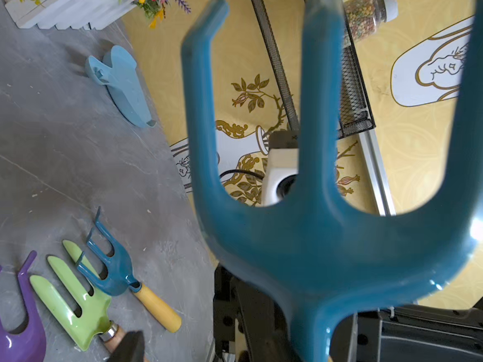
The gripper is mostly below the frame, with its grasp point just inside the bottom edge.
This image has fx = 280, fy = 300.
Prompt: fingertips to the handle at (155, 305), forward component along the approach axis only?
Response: 21.9 centimeters

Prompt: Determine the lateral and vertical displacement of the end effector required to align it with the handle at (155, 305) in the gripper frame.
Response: Left 6.3 centimeters / down 22.6 centimeters

